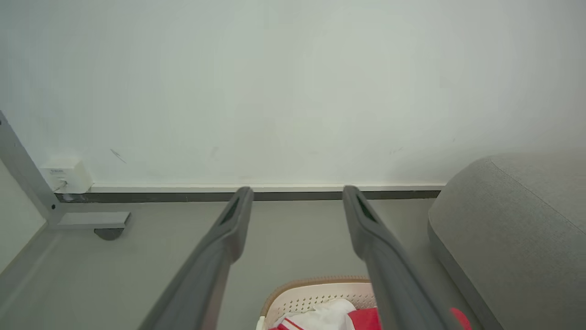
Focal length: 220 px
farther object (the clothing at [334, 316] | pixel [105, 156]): pixel [105, 156]
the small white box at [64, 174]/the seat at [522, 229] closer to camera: the seat
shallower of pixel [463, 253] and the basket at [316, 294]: the basket at [316, 294]
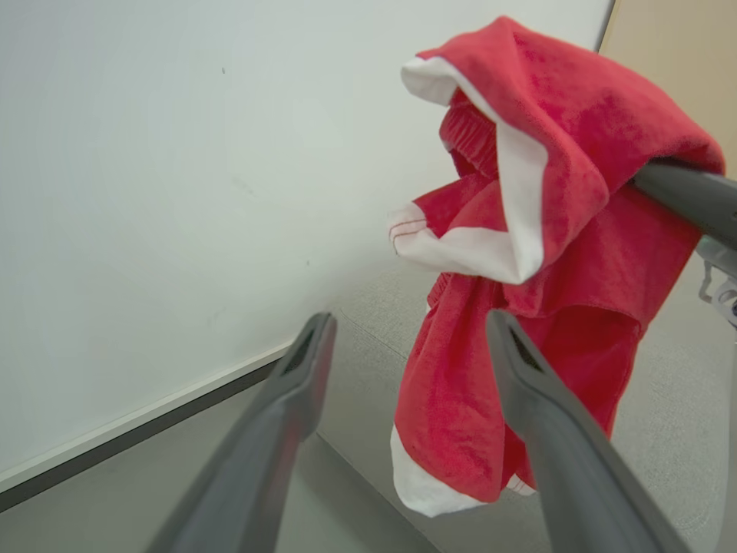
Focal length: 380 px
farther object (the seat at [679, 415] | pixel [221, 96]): pixel [221, 96]
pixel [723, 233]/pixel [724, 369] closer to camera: pixel [723, 233]
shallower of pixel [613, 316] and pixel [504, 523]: pixel [613, 316]
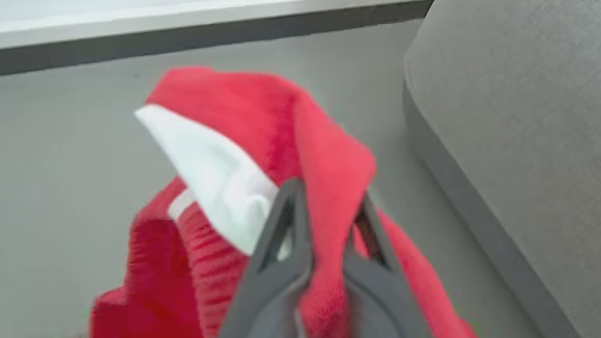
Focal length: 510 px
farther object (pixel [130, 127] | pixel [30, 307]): pixel [130, 127]
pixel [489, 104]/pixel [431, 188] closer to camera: pixel [489, 104]
